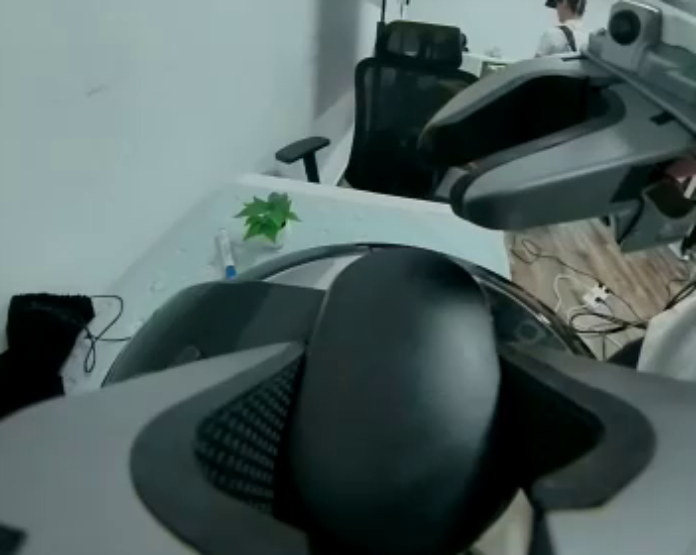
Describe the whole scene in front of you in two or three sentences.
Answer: Large grey and black robot parts fill the foreground, with another grey mechanical part reaching in from the upper right. Behind them is a pale table against a white wall, holding a small leafy plant, a slim white and blue tube and a dark fabric-like item with a cord. Further back are a mesh-backed office chair and a person in a light top, and cables lie on the wood-look floor at the right.
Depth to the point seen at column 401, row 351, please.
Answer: 4.0 inches
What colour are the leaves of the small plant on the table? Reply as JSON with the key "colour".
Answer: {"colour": "green"}
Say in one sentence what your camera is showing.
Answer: A light-coloured table beside a white wall, with a small green plant and an office chair behind it, seen past large grey and black robot parts.
